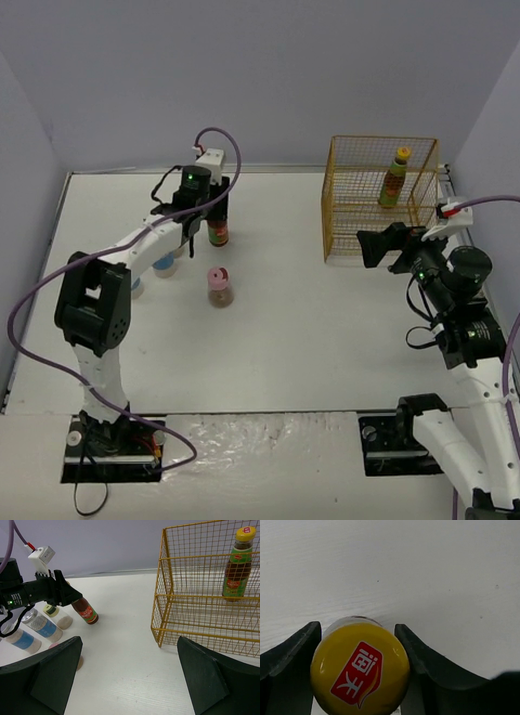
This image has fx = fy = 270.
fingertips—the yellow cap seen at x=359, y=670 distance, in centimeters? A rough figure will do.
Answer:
6 cm
